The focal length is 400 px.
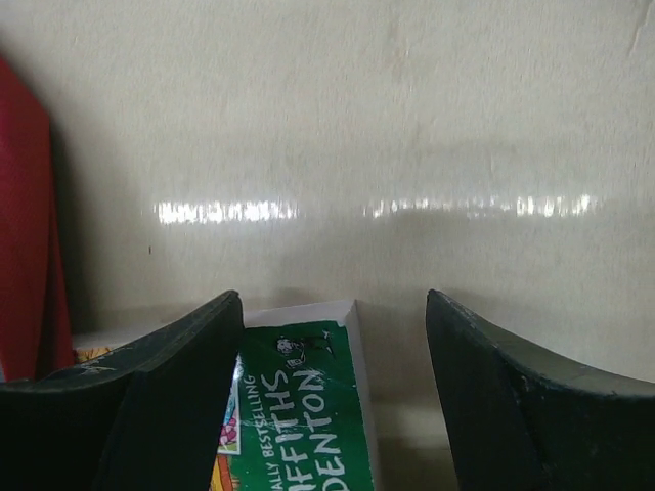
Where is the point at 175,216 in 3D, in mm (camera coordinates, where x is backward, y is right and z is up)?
(-174, -69, 15)

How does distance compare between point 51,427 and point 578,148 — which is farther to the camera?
point 578,148

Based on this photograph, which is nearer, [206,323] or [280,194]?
[206,323]

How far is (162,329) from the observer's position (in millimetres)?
103

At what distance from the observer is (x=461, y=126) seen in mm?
153

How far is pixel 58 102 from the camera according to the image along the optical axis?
0.181 m

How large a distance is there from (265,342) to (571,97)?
0.142 m

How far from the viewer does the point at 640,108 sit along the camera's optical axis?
0.467 ft

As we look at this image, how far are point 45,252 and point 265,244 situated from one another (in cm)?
9.0

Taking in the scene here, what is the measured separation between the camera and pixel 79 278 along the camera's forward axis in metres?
0.183

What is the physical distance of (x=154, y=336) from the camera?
3.88 inches

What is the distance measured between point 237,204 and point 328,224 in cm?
3.9

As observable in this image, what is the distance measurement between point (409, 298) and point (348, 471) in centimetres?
6.7

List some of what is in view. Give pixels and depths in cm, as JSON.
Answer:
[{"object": "green book", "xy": [308, 410], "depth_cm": 14.1}]

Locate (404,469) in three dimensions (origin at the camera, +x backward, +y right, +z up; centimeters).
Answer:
(-16.1, 2.8, -8.8)

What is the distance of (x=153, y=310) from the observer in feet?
0.582

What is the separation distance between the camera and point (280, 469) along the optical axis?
146 millimetres

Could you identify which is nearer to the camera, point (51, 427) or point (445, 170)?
point (51, 427)
